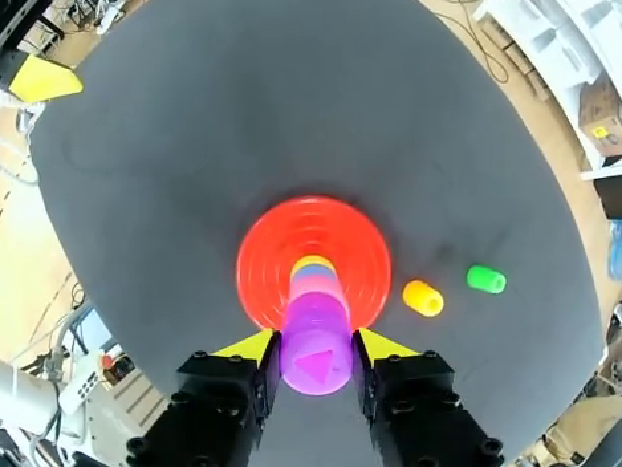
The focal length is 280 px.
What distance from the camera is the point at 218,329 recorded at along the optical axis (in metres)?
0.318

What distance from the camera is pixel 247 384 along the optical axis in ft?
0.272

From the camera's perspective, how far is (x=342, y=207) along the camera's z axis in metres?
0.290

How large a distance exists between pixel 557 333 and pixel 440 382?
46.8 centimetres

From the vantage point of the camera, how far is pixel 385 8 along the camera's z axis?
300 mm

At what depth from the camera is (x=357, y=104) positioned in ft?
1.010

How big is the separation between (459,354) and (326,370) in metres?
0.318

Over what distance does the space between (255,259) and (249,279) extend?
0.074 feet

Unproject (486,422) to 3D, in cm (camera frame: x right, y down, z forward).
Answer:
(29.5, 32.9, 32.9)

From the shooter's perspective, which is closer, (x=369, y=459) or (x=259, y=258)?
(x=259, y=258)

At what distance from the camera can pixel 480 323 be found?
1.051 ft

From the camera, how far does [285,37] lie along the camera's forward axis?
30.3 cm

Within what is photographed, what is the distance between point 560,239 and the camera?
315 mm

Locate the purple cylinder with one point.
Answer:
(314,372)

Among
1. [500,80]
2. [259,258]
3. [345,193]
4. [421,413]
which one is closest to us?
[421,413]

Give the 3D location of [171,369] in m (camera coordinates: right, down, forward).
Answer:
(-0.195, 0.187, 0.321)

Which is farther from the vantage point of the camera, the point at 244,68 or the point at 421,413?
the point at 244,68

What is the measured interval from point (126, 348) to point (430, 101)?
21.24 inches
